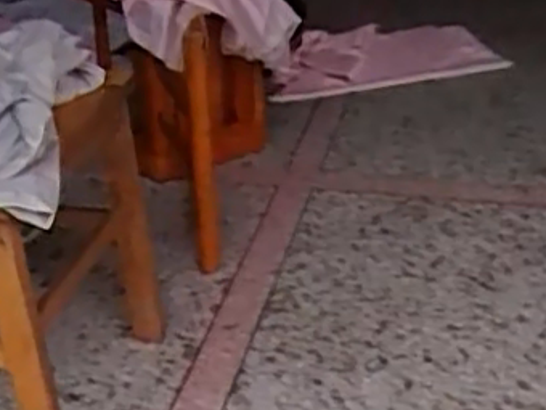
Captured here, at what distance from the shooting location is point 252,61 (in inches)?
63.67

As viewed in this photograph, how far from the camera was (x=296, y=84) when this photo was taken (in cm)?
201.8

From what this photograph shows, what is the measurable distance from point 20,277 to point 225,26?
2.267ft

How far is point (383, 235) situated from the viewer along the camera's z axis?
5.201ft

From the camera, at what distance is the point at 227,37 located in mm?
1552

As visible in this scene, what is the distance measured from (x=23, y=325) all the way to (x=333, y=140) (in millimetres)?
905

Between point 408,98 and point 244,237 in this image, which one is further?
point 408,98

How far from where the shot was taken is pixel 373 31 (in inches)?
80.81

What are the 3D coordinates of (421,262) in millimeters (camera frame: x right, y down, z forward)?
(231, 89, 1521)

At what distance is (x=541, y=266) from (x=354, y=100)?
0.62 m

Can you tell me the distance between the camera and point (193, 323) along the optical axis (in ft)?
4.58

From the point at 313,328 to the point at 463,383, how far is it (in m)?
0.22

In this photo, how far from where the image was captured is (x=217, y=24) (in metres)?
1.54

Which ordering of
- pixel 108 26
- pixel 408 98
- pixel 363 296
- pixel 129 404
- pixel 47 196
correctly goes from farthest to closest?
pixel 408 98
pixel 108 26
pixel 363 296
pixel 129 404
pixel 47 196

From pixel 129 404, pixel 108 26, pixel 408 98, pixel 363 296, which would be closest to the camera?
pixel 129 404

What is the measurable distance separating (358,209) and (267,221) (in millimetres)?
165

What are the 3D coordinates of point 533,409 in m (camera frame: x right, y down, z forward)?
(0.326, 0.255, 1.243)

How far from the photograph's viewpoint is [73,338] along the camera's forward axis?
1360 millimetres

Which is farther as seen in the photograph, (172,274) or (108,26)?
(108,26)

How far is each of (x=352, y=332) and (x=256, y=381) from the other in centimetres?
16.8

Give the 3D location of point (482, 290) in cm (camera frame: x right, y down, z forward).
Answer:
(31.2, 12.6, 146.7)

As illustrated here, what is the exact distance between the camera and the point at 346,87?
2012 millimetres
